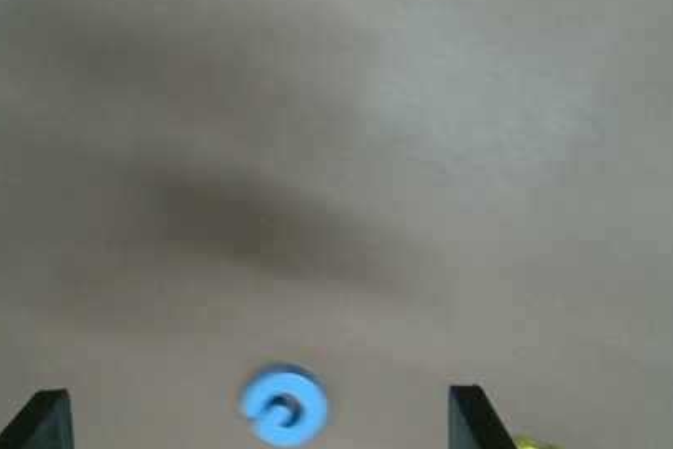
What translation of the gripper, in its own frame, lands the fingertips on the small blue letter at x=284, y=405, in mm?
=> right by 4 mm; down by 48 mm; forward by 89 mm
